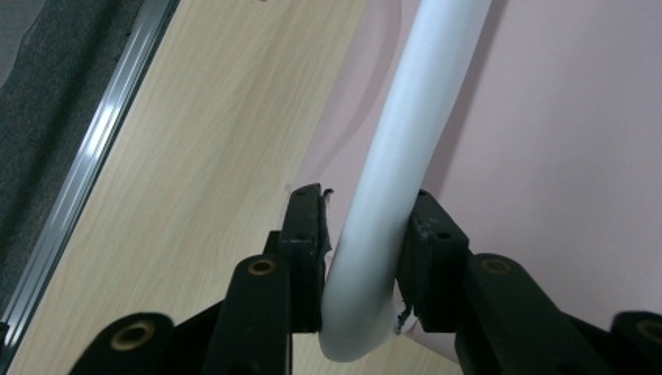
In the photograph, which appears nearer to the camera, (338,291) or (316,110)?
(338,291)

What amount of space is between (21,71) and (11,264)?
64.2cm

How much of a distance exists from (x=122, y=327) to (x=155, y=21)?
51.80 inches

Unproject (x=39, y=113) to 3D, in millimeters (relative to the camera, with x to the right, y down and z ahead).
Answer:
(-964, -246, 1112)

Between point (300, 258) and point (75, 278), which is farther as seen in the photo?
point (75, 278)

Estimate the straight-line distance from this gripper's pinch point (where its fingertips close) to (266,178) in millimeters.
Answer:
235

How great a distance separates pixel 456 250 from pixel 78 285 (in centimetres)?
40.5

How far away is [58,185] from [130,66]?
17.55 inches

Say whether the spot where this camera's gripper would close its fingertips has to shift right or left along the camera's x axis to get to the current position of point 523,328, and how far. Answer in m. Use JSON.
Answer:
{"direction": "right", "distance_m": 0.023}

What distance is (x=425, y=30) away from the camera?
0.088 m

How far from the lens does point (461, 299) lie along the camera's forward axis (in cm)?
8.1

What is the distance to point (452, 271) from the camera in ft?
0.264

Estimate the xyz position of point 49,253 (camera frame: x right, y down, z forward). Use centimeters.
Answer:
(-88.0, 20.6, 104.8)

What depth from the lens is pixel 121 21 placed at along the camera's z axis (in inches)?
44.16

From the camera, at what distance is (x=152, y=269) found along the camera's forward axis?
0.340 metres

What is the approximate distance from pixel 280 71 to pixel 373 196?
292 millimetres

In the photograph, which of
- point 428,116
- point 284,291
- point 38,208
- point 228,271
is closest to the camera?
point 284,291

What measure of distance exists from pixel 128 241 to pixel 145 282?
0.151 ft

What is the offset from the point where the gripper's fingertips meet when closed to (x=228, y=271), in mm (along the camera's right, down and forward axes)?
(-109, 74, 216)

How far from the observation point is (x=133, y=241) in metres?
0.346

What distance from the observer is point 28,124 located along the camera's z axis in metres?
1.110

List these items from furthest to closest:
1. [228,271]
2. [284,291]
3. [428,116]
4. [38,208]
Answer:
1. [38,208]
2. [228,271]
3. [428,116]
4. [284,291]

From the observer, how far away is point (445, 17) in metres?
0.087

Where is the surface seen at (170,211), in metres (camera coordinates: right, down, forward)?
(-0.163, 0.024, 0.345)

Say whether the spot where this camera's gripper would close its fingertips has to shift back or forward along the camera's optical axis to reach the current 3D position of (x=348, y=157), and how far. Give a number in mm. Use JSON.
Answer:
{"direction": "forward", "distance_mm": 206}

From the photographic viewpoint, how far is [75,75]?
111.6 cm

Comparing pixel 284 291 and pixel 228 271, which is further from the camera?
pixel 228 271
